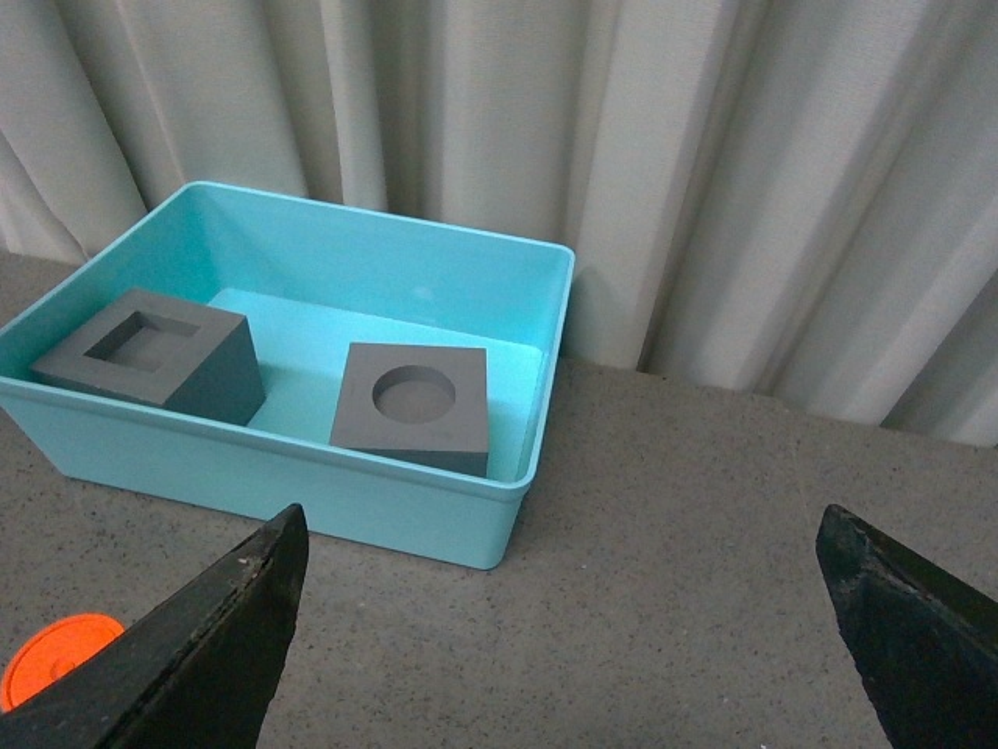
### Give the lateral move that would center the gripper on the square-recess cube at (x=153, y=350).
Left by 23.2 centimeters.

### Along the gripper's pointing direction, how far is the fingertip plane from the square-recess cube at (x=153, y=350)?
About 27.7 centimeters.

